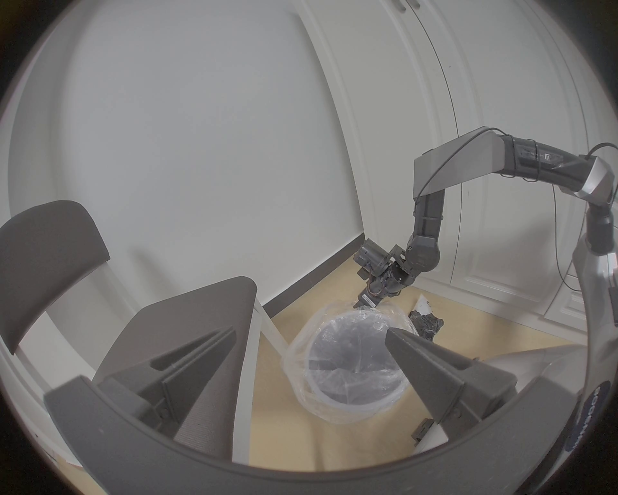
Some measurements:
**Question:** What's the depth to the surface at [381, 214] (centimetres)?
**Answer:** 62.8

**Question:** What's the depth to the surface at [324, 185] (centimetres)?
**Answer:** 81.4

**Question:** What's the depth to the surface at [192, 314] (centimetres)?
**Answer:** 23.3

